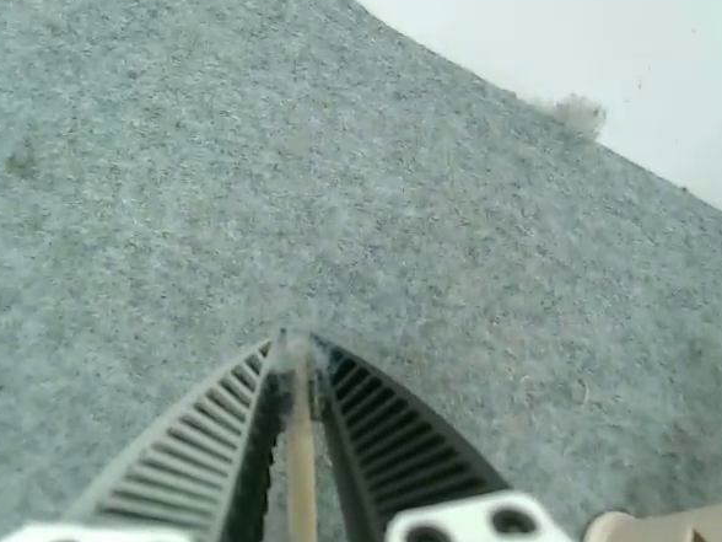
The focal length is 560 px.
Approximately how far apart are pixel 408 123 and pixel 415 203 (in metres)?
0.047

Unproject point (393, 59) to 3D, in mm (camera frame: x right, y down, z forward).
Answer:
(17, -110, 292)

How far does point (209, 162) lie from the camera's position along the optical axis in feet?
0.711

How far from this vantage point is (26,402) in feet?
0.506

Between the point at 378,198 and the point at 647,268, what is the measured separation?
156mm

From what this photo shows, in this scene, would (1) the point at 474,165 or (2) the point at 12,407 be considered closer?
(2) the point at 12,407

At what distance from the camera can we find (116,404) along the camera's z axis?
6.43 inches

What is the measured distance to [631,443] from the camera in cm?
24.3

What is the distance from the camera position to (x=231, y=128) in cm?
23.0

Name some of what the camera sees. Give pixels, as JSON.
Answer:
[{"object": "chopstick", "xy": [297, 475]}]

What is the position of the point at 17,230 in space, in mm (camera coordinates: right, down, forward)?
(-107, -13, 173)

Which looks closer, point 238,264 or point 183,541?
point 183,541

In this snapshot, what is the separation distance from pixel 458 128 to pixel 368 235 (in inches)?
3.64

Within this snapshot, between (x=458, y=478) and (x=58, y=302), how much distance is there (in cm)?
13.9

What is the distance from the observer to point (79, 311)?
171 millimetres

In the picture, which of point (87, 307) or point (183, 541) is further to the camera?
point (87, 307)

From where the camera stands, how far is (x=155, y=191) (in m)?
0.199

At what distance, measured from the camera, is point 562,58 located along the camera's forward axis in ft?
1.017
